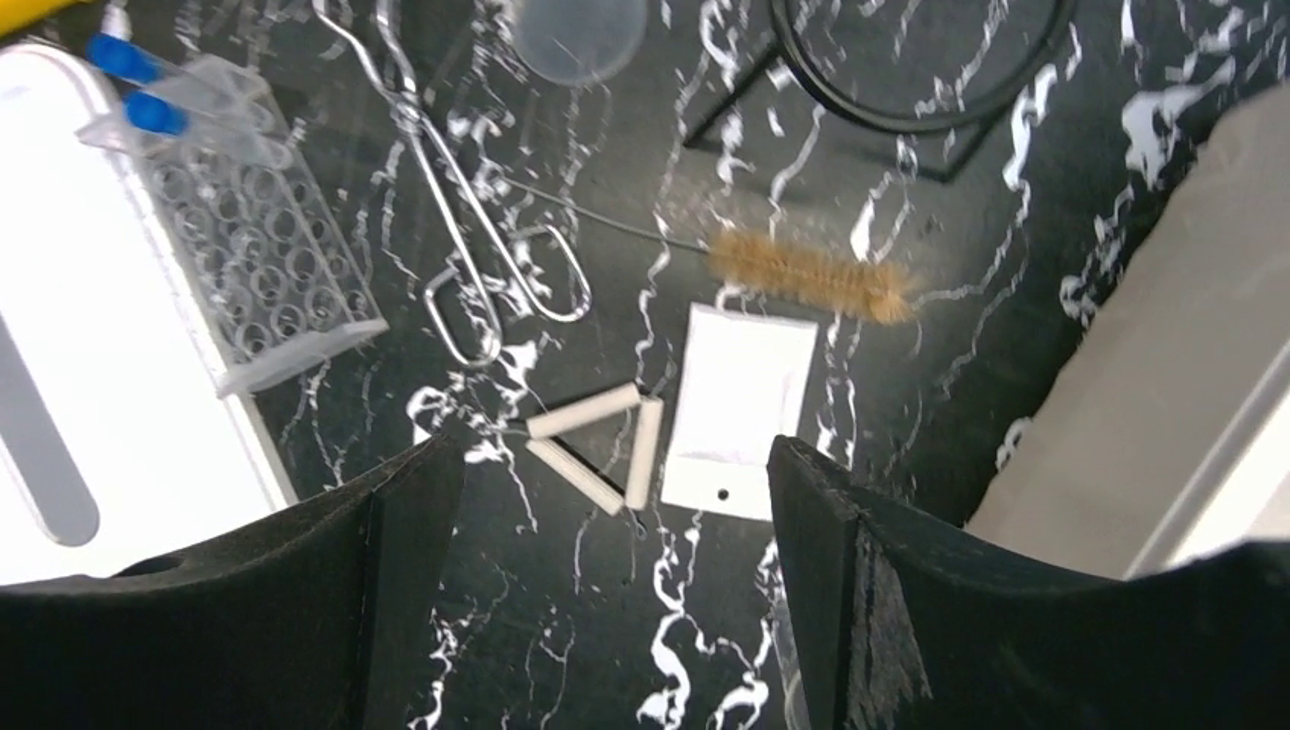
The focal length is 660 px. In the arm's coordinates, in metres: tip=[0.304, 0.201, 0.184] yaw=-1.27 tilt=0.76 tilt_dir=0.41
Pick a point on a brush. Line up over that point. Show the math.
Brush: pixel (794, 272)
Where the gripper would land: (663, 366)
Gap right in the picture ~ 0.060 m
Gap up in the picture ~ 0.043 m
Picture right, in the arm's axes = (cos(yaw), sin(yaw)) = (cos(-1.27), sin(-1.27)) = (0.296, -0.955)
Picture up, in the arm's axes = (-sin(yaw), cos(yaw)) = (0.955, 0.296)
Move = gap right * picture right + gap up * picture up = 0.060 * (0.296, -0.955) + 0.043 * (0.955, 0.296) = (0.059, -0.045) m
New position = tip + move = (0.304, 0.201) + (0.059, -0.045) = (0.363, 0.156) m
Length of the move = sqrt(0.059**2 + (-0.045)**2) = 0.074 m
Already lined up (within 0.02 m)? 0.074 >= 0.02, so no
